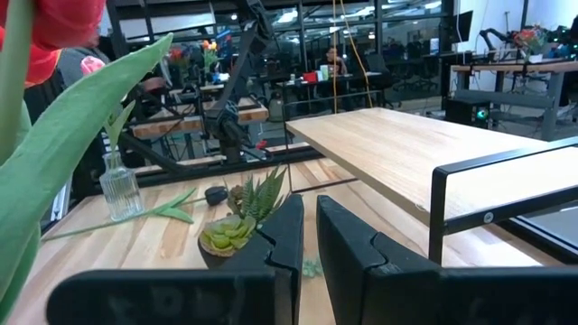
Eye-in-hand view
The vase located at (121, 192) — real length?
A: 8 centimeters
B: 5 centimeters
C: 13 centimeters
C
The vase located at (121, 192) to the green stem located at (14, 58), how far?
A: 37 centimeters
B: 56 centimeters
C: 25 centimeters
B
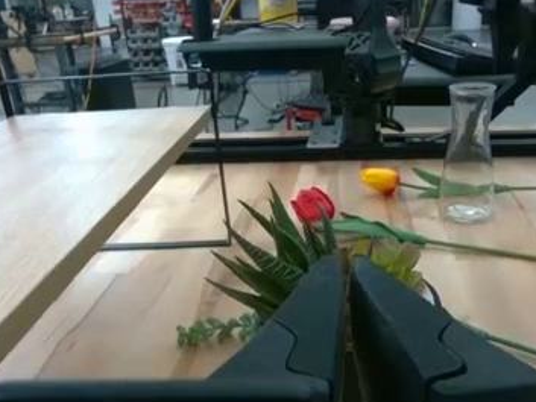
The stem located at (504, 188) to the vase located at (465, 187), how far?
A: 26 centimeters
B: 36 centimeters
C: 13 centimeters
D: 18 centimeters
C
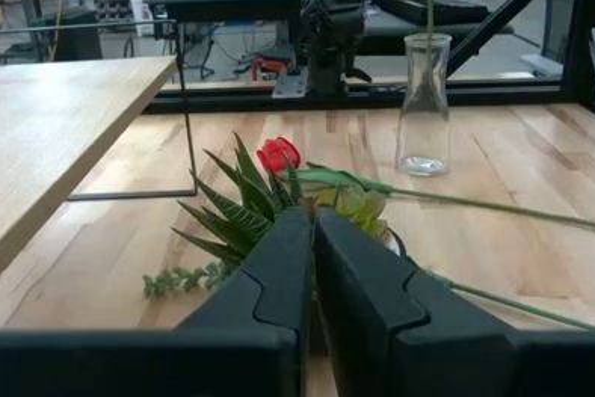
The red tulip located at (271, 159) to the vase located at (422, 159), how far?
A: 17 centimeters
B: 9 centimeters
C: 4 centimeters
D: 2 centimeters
A
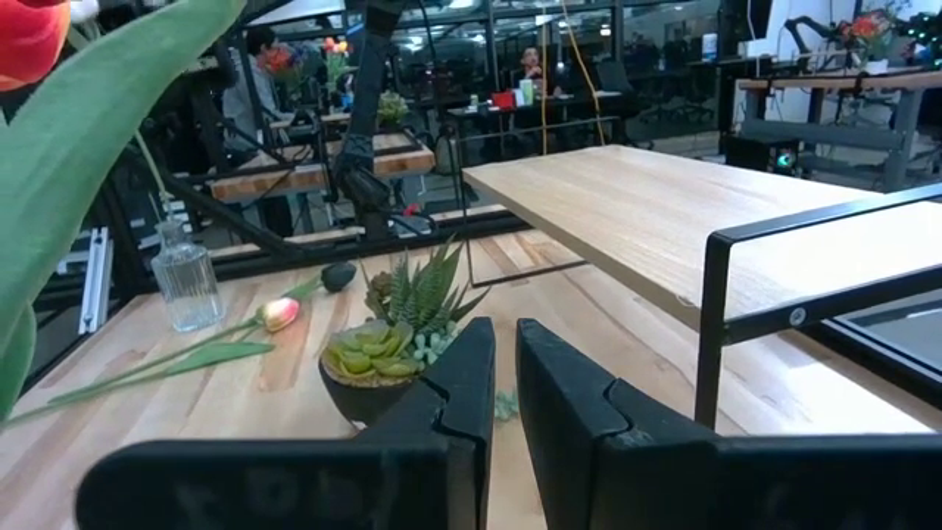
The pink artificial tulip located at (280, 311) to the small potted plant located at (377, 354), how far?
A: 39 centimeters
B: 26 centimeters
B
